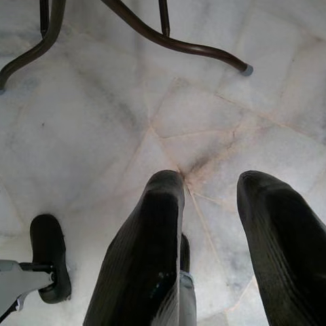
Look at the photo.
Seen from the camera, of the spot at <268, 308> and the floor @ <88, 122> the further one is the floor @ <88, 122>.
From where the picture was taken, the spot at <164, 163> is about 0.66 metres away.
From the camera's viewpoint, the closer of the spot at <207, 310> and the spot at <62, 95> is the spot at <207, 310>.
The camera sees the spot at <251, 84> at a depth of 0.68 metres.
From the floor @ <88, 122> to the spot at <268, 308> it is 0.66 metres.
